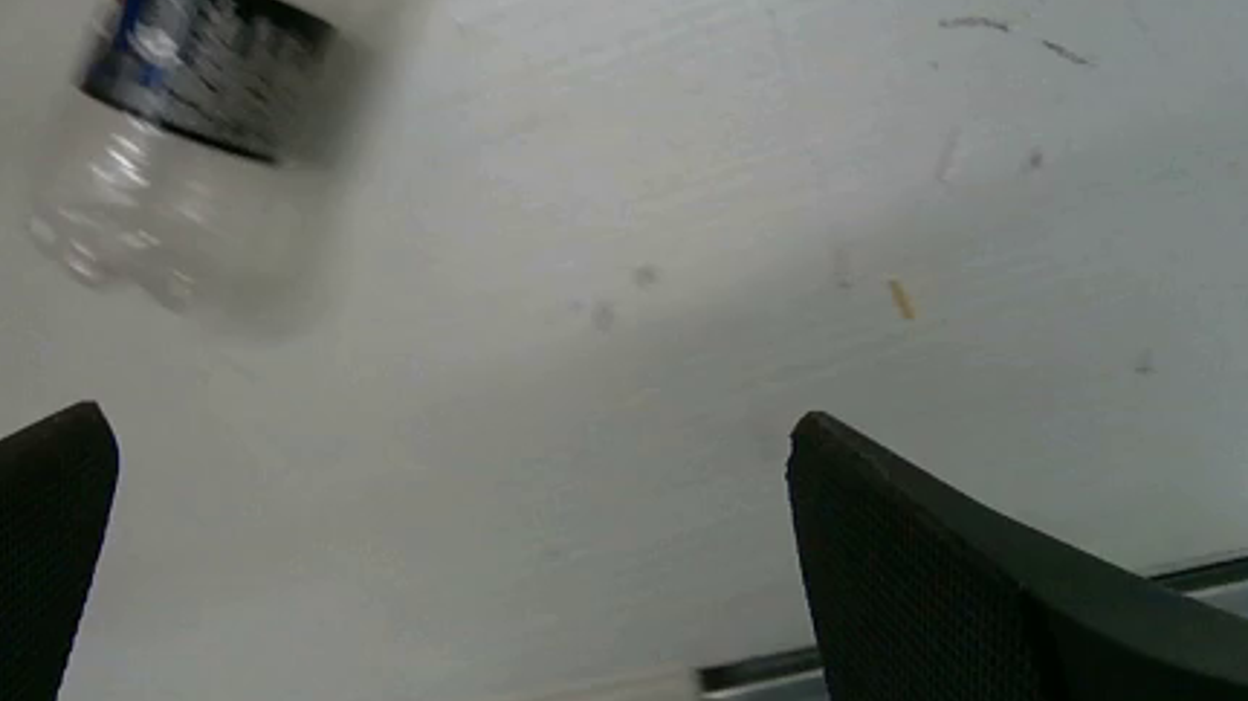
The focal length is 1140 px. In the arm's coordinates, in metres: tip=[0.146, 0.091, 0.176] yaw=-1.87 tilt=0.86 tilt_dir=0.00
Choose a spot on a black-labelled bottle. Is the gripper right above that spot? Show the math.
Black-labelled bottle: pixel (172, 181)
Going straight down, the gripper lands at: (676, 332)
Offset right in the picture ≈ -0.116 m
Offset up in the picture ≈ 0.038 m
Picture right, in the arm's axes = (cos(yaw), sin(yaw)) = (cos(-1.87), sin(-1.87)) = (-0.295, -0.956)
Picture up, in the arm's axes = (-sin(yaw), cos(yaw)) = (0.956, -0.295)
Move = offset right × picture right + offset up × picture up = -0.116 × (-0.295, -0.956) + 0.038 × (0.956, -0.295) = (0.071, 0.100) m
Target = tip + move = (0.146, 0.091) + (0.071, 0.100) = (0.217, 0.191) m
Length of the move = √(0.071² + 0.100²) = 0.123 m
Lined up (within 0.02 m)? 0.123 ≥ 0.02, so no
